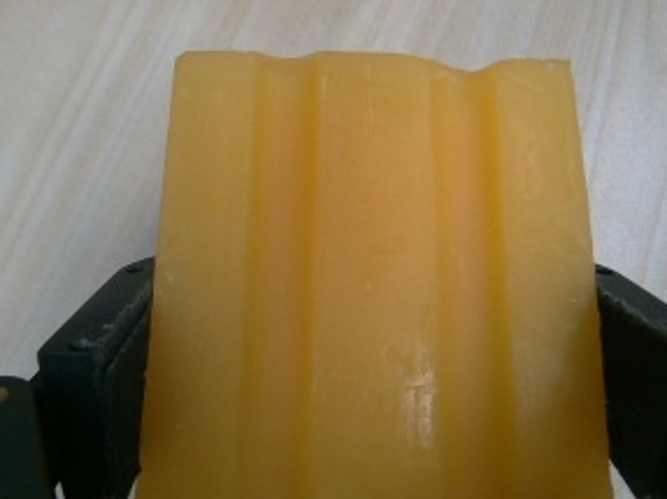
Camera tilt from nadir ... 14 deg
